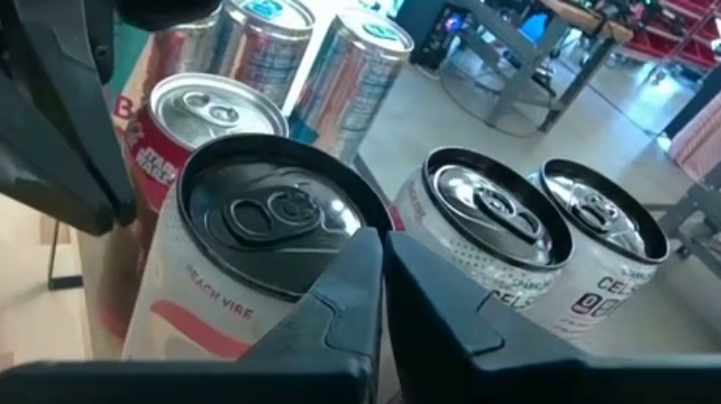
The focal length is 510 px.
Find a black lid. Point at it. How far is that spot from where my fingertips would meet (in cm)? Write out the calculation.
Where the fingertips would meet: at (391, 257), depth ≈ 10.9 cm
Black lid: at (490, 203), depth ≈ 16.2 cm
Ahead = object depth − fingertip depth = 16.2 − 10.9 = 5.3 cm
Right of the fingertips ≈ 3.7 cm
Down from the fingertips ≈ -0.8 cm
Distance = √(ahead² + right² + down²) = √(5.3² + 3.7² + (-0.8)²) = 6.5 cm
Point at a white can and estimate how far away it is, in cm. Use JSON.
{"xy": [621, 244], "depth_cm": 17.8}
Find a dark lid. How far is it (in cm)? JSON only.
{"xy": [593, 203], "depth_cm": 19.3}
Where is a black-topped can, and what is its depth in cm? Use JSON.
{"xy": [269, 205], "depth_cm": 12.4}
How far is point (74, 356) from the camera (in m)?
0.369
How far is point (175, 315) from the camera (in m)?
0.118
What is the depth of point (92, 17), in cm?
14.5
